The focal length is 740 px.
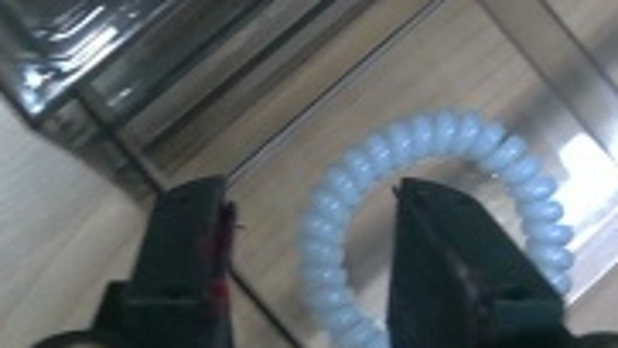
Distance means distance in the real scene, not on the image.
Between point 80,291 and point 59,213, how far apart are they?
0.93 inches

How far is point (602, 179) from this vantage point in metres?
0.226

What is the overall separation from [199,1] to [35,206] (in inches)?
3.03

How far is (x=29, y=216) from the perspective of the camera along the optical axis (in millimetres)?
210

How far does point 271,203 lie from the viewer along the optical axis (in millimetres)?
217

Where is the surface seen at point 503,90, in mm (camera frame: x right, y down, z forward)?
(57, -24, 227)

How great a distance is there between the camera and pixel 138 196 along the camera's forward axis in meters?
0.213

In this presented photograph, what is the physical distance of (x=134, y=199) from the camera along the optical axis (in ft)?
0.699

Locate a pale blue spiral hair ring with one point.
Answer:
[435,131]

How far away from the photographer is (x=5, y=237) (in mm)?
209

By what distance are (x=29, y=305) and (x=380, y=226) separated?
0.105 m

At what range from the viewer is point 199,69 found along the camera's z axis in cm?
21.8

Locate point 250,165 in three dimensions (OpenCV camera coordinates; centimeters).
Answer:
(-1.7, -0.2, 21.8)

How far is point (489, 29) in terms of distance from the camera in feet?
0.750
